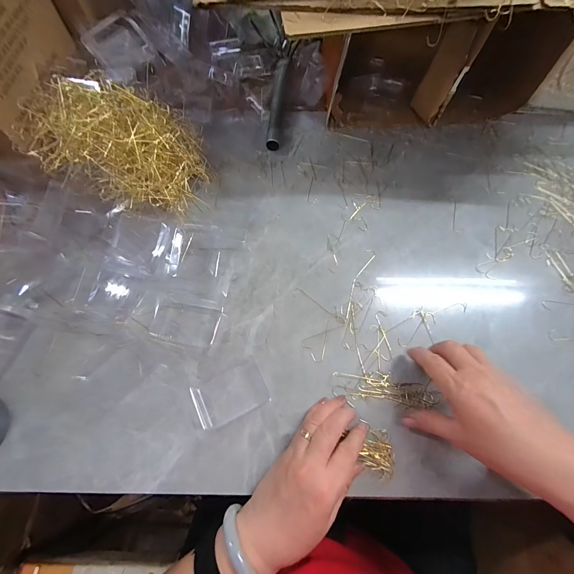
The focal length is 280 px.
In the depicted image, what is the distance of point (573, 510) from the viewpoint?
0.19 m

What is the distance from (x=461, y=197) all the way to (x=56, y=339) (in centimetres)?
61.3

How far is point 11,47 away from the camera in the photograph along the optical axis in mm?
386

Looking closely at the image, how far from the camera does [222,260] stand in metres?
0.40

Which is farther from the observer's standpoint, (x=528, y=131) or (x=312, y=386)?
(x=528, y=131)

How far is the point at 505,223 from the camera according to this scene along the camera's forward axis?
17.03 inches

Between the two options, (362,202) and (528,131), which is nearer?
(362,202)

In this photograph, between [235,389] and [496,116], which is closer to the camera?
[235,389]

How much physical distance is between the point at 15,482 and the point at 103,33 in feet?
2.07

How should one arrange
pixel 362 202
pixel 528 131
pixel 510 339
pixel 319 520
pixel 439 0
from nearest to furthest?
1. pixel 319 520
2. pixel 439 0
3. pixel 510 339
4. pixel 362 202
5. pixel 528 131

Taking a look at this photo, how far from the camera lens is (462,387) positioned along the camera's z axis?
0.25 meters

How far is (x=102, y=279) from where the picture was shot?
0.38 metres

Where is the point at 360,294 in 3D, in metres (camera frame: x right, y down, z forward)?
(0.098, 0.010, 0.377)

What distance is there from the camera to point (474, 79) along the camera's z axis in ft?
1.75

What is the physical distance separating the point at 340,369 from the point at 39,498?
2.235 feet

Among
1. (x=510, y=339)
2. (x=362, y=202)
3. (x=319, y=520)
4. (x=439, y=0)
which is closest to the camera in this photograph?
(x=319, y=520)

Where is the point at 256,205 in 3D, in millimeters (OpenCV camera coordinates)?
(-48, -128, 442)

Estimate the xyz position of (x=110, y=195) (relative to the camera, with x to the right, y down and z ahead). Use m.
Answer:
(-0.225, -0.116, 0.360)

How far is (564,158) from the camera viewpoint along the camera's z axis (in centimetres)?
49.9

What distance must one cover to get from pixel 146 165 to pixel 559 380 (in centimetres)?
58.0

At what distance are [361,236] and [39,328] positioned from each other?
17.56 inches

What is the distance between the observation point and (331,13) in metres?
0.31

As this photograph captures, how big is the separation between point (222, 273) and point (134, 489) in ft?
0.84
